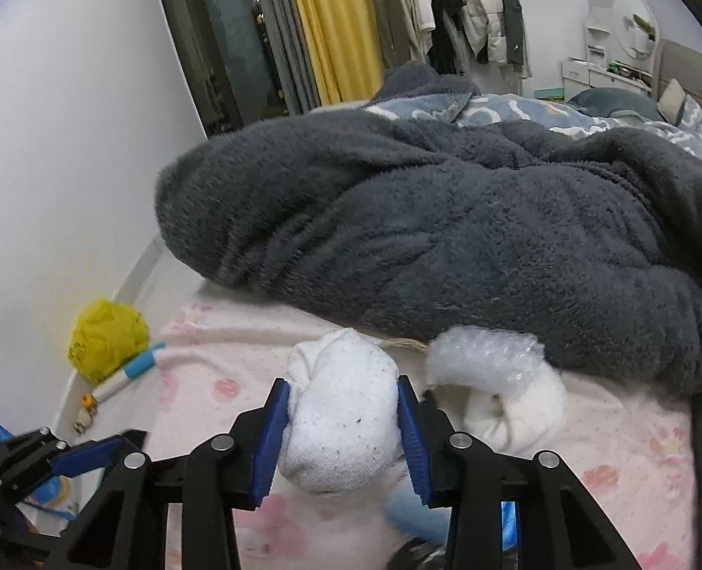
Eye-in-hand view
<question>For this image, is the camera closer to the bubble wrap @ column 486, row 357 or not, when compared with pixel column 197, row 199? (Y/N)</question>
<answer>Y.</answer>
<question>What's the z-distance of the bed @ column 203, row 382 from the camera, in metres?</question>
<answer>0.220m.</answer>
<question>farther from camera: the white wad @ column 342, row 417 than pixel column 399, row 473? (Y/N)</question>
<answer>N.</answer>
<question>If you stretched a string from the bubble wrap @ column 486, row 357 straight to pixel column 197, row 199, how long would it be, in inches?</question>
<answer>9.3in.</answer>
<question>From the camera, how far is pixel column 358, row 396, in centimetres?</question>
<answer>10.1cm.</answer>
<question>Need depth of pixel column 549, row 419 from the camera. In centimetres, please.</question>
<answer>13.0cm.</answer>
